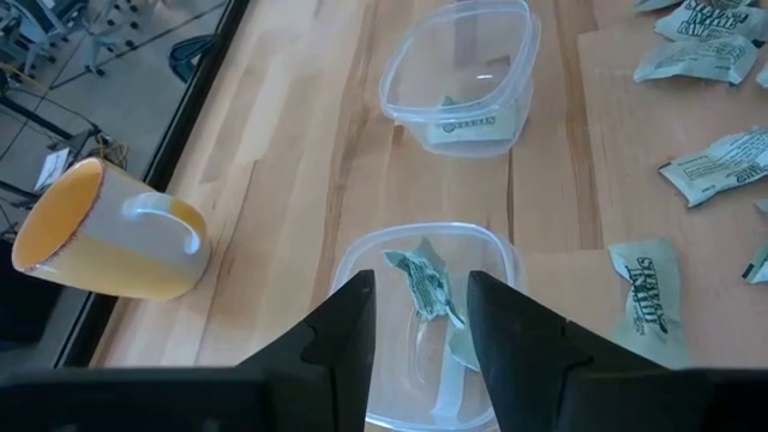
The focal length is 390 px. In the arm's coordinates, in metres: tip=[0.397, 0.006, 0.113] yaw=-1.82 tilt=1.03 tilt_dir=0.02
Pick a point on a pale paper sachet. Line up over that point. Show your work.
Pale paper sachet: at (729, 166)
Going straight down, the gripper lands at: (497, 374)
Offset right in the image ≈ 0.120 m
Offset up in the image ≈ 0.074 m
Image right, in the arm's axes = (cos(yaw), sin(yaw)) = (cos(-1.82), sin(-1.82)) = (-0.247, -0.969)
Image up, in the arm's axes = (-sin(yaw), cos(yaw)) = (0.969, -0.247)
Move = offset right × image right + offset up × image up = 0.120 × (-0.247, -0.969) + 0.074 × (0.969, -0.247) = (0.042, -0.135) m
Goal = tip + move = (0.397, 0.006) + (0.042, -0.135) = (0.439, -0.129) m
Distance to move = √(0.042² + (-0.135)²) = 0.141 m
Lined up before moving (within 0.02 m)? 0.141 ≥ 0.02, so no
